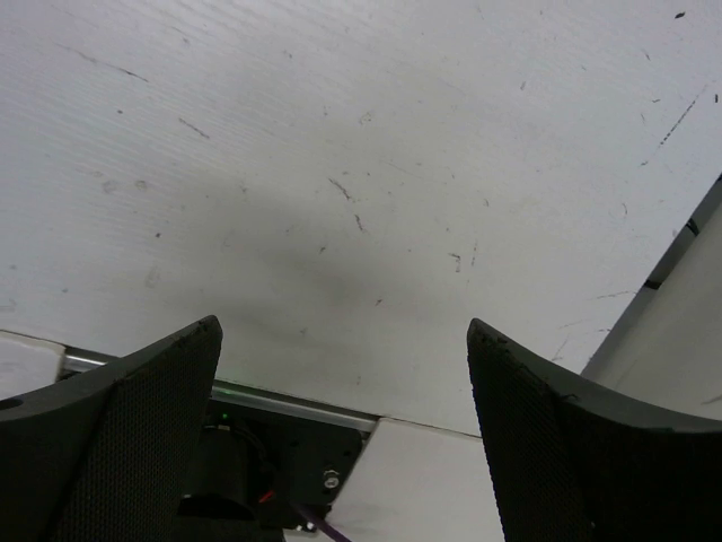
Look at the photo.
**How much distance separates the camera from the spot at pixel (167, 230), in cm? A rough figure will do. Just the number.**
24

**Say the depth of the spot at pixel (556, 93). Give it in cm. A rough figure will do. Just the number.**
24

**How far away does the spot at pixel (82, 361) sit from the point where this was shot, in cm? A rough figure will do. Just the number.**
26

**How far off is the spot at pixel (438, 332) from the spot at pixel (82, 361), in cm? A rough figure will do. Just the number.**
22

